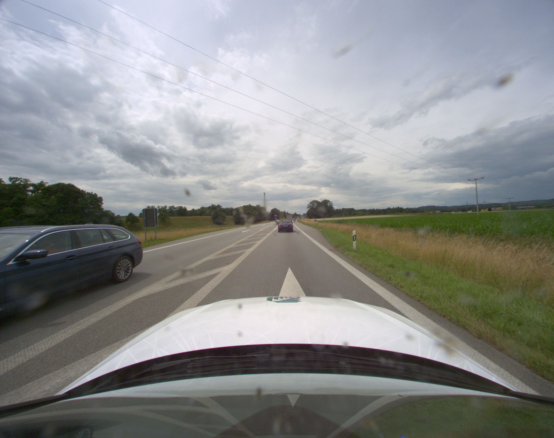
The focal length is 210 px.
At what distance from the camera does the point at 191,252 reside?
10.1 m

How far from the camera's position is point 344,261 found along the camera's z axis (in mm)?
7265

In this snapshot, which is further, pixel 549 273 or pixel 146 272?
pixel 146 272

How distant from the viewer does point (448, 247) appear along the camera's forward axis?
271 inches

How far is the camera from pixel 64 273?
385 cm

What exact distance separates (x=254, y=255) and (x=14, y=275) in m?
6.43

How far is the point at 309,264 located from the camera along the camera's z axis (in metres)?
6.88

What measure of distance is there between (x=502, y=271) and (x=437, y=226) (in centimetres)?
1445

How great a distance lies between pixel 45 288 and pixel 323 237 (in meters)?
15.5

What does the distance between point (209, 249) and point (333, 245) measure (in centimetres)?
676

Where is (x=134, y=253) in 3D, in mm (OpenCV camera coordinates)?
(-4013, 964, 5672)

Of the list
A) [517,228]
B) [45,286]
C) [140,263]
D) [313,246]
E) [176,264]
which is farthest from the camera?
[517,228]

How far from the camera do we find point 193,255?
923 cm

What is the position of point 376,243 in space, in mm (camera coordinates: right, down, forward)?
(6050, 1629, 13114)

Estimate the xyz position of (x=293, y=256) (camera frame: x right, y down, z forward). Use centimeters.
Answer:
(52, 154, 841)

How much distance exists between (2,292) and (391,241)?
1297 centimetres

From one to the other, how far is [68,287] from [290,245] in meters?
9.18

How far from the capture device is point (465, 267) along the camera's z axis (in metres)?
5.85

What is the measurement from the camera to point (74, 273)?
4.04 m

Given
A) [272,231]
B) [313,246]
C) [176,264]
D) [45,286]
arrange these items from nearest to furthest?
[45,286] < [176,264] < [313,246] < [272,231]

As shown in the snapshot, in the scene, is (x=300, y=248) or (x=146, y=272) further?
(x=300, y=248)

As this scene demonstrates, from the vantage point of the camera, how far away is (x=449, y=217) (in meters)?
31.3

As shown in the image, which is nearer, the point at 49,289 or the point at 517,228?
the point at 49,289
